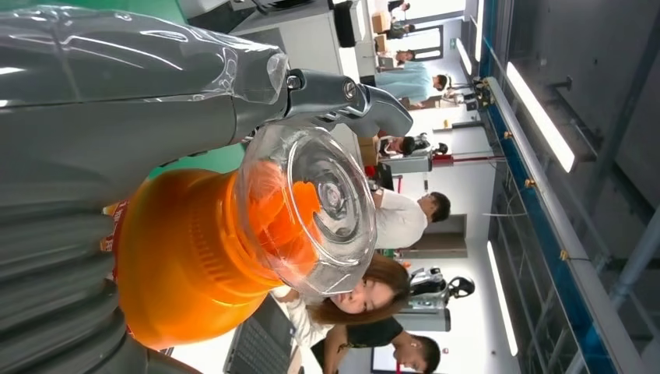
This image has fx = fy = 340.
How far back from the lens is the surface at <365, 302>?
41.0 inches.
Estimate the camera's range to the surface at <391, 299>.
Somewhere near 40.8 inches.
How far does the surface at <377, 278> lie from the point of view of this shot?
The camera is 40.6 inches from the surface at <377, 278>.
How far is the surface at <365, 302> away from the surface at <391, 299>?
Around 3.2 inches, point to point.
